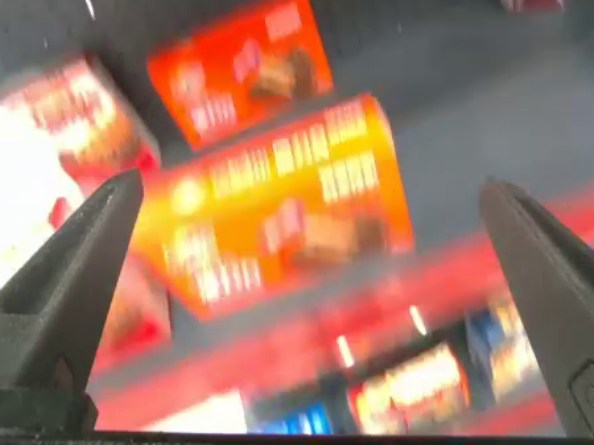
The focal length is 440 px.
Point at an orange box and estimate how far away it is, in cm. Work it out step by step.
Pixel: (247, 66)
Opposite edges: (166, 105), (318, 35)
Apparent size = √((318 − 166)² + (105 − 35)²) = 167 px
Real size ≈ 16.1 cm
Depth = focal length × real size / apparent size = 440 × 16.1 / 167 = 42.4 cm
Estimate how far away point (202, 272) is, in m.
0.262
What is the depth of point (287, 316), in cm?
28.4
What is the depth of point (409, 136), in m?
0.365
